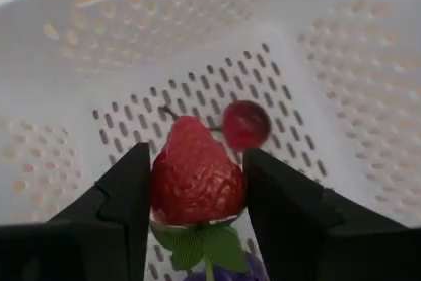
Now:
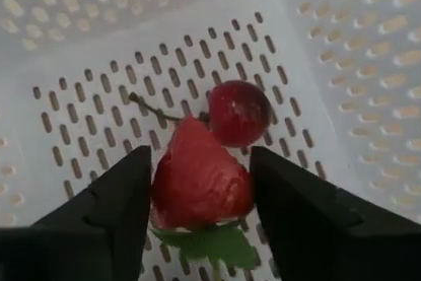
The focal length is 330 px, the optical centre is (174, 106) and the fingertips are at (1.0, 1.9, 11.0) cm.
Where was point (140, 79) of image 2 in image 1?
[174, 101]
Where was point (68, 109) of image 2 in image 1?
[119, 126]
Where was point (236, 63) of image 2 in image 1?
[249, 85]
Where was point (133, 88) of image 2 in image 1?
[169, 108]
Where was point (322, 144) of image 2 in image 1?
[321, 147]
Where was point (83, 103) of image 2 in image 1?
[131, 121]
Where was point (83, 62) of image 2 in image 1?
[128, 89]
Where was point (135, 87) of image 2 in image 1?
[170, 107]
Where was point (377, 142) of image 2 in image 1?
[364, 142]
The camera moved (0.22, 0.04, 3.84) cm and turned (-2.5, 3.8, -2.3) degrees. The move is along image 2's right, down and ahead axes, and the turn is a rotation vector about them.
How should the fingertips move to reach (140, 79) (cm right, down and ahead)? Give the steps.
Match in image 1: (174, 101)
Lens distortion: small, but the point shifts too little to triangulate reliably
Depth by eye ≈ 13.5 cm
Right of the camera = (x − centre x) × depth ÷ focal length = (140 − 174) × 13.5 ÷ 330 = -1.4 cm
Down from the camera = (y − centre y) × depth ÷ focal length = (79 − 106) × 13.5 ÷ 330 = -1.1 cm
Offset = (right, down, depth) − fingertips = (-1.4, -1.1, 13.5) − (1.0, 1.9, 11.0) = (-2.4, -3.0, 2.5) cm
Between the fingers? no
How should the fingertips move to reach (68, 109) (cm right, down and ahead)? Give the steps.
Match in image 1: (119, 126)
Lens distortion: small
Without the rotation = (119, 126) rotated by (2.5, -3.8, 2.3) degrees = (96, 109)
Parallax in x = 96 − 68 = 28 px
Pixels from centre = 96 − 174 = -78 px
Depth = (focal length × move right − pixels from centre × move ahead) ÷ parallax = (330 × 0.22 − (-78) × 3.84) ÷ 28 = (72.6 − (-299.52)) ÷ 28 = 372.12 ÷ 28 = 13.3 cm
Right of the camera = (x − centre x) × depth ÷ focal length = (68 − 174) × 13.3 ÷ 330 = -4.3 cm
Down from the camera = (y − centre y) × depth ÷ focal length = (109 − 106) × 13.3 ÷ 330 = 0.1 cm
Offset = (right, down, depth) − fingertips = (-4.3, 0.1, 13.3) − (1.0, 1.9, 11.0) = (-5.3, -1.8, 2.3) cm
Between the fingers? no
